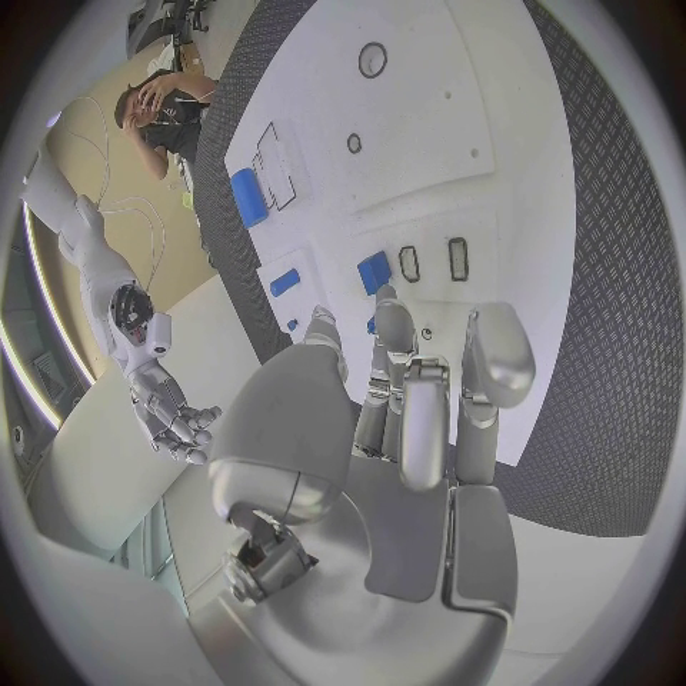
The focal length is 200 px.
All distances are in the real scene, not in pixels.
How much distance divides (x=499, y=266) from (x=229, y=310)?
1389 millimetres

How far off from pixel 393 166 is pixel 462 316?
10.1 centimetres

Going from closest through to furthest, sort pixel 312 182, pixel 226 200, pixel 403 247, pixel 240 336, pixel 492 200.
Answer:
pixel 492 200
pixel 403 247
pixel 312 182
pixel 226 200
pixel 240 336

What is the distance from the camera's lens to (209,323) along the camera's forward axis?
1.07 metres

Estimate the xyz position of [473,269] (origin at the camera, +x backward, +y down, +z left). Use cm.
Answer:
(-10.7, -3.9, -8.3)

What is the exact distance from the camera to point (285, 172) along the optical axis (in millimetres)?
153

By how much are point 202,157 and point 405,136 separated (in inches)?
18.60

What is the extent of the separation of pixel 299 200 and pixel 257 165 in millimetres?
74

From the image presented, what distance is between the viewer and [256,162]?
17.7 cm

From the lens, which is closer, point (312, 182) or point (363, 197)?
point (363, 197)

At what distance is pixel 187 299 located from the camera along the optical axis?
1.01 m

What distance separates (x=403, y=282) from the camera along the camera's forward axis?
0.482 ft

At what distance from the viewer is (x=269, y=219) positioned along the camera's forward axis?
0.23m

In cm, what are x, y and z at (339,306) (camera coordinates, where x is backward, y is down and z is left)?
(-22.0, -3.4, 0.9)

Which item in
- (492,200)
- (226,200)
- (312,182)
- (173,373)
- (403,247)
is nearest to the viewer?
(492,200)

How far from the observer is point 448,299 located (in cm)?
12.9

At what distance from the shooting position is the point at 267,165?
0.16 meters

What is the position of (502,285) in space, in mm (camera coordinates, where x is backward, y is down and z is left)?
(-104, -32, -105)

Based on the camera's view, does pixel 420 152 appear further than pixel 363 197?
No

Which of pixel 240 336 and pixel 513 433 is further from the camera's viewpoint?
pixel 240 336

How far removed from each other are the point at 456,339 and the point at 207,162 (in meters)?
0.51

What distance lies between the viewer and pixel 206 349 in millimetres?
1038

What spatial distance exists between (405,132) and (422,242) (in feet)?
0.20
